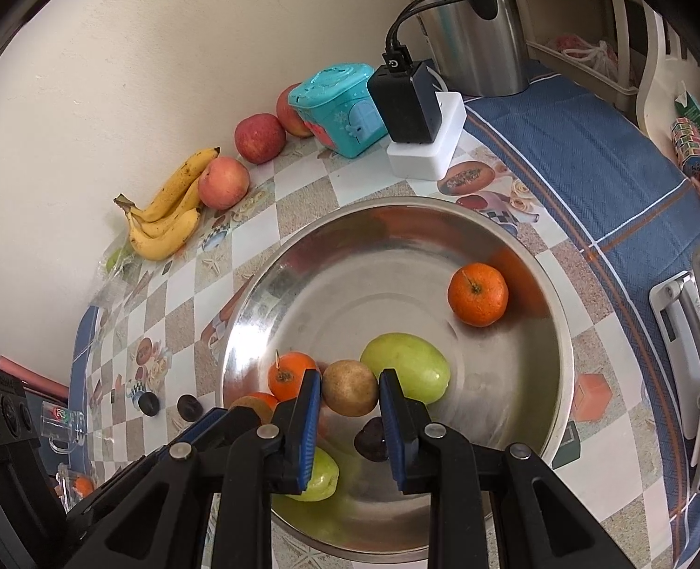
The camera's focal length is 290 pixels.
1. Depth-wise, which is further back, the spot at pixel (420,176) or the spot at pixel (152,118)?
The spot at pixel (152,118) is more distant.
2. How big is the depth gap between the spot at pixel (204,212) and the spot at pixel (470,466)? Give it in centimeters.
That's about 33.6 cm.
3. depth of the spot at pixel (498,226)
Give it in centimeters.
Roughly 15.3 cm.
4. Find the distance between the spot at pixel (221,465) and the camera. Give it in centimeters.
It's about 6.3 cm away.
